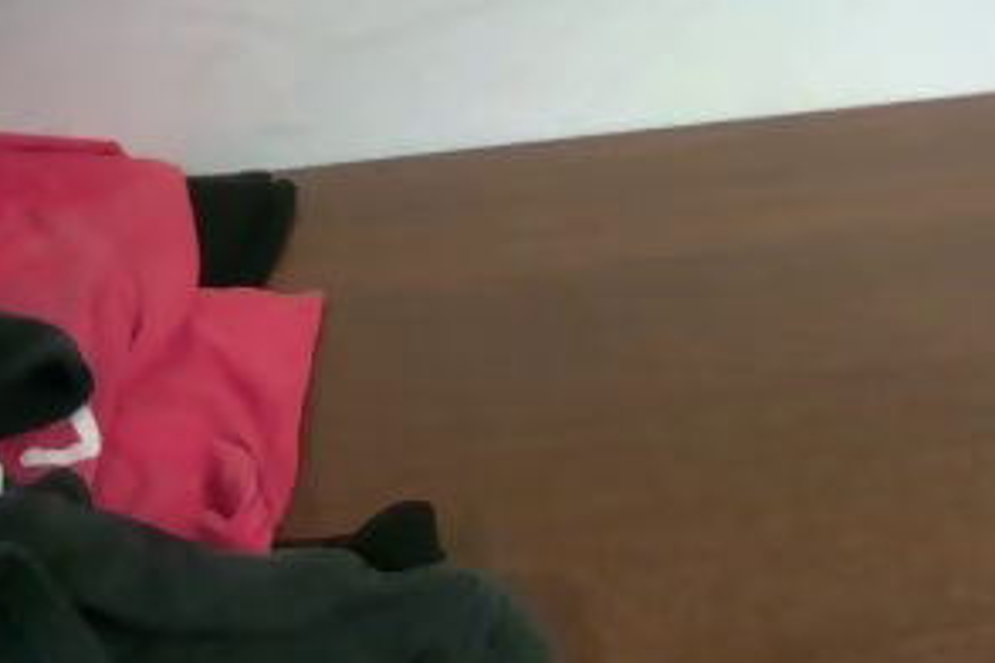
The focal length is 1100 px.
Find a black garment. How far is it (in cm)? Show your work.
Pixel: (245, 204)
Opposite edges: (197, 230), (289, 230)
Apparent size = 289 − 197 = 92 px
True size ≈ 4.4 cm
Distance = focal length × true size ÷ apparent size = 1100 × 4.4 ÷ 92 = 52.6 cm
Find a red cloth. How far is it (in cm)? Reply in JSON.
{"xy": [32, 221], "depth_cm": 52.0}
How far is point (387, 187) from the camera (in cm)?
59.0
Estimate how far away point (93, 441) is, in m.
0.37
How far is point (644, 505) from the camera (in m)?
0.36
